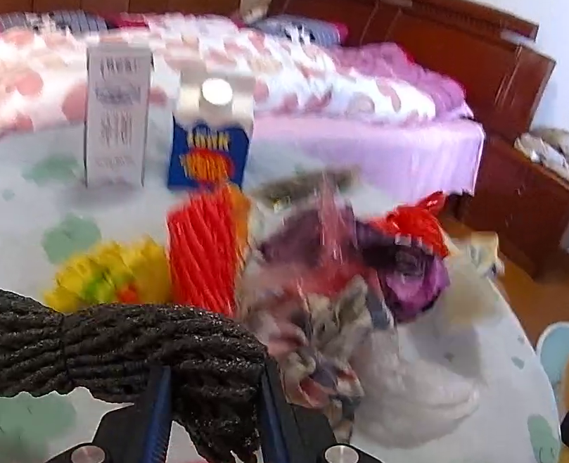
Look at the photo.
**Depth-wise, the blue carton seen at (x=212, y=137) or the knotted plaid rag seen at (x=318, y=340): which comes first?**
The knotted plaid rag, by the look of it.

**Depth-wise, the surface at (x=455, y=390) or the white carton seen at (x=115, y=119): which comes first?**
The surface at (x=455, y=390), by the look of it.

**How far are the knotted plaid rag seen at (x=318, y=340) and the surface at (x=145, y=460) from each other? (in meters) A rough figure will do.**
Around 0.13 meters.

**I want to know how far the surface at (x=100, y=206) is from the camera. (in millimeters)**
About 340 millimeters.

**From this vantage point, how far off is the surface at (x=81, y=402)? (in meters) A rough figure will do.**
Roughly 0.18 meters from the viewpoint.

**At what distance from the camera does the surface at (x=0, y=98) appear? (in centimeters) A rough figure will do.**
Somewhere near 78 centimeters.

